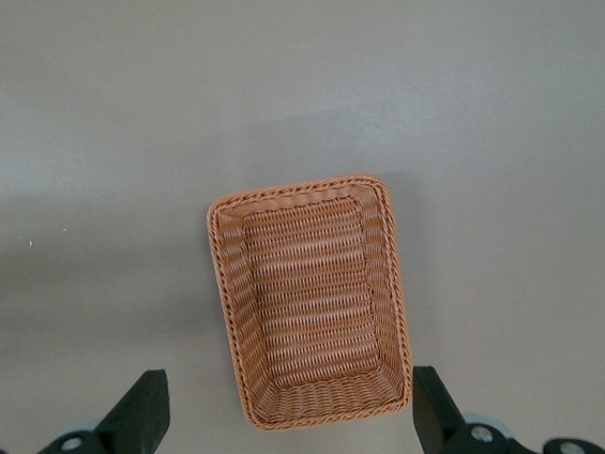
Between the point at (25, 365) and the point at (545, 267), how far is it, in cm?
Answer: About 79.7 cm apart.
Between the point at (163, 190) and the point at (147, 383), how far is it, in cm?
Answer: About 49.9 cm apart.
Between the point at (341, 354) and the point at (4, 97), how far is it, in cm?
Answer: About 60.9 cm apart.
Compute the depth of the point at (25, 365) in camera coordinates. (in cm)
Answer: It's roughly 64.5 cm from the lens.
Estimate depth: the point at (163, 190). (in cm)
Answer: The camera is 60.2 cm from the point at (163, 190).
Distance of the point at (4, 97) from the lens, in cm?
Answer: Its depth is about 59.6 cm.
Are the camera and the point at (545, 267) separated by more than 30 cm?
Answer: yes
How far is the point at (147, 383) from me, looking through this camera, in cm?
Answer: The point at (147, 383) sits about 13.7 cm away.
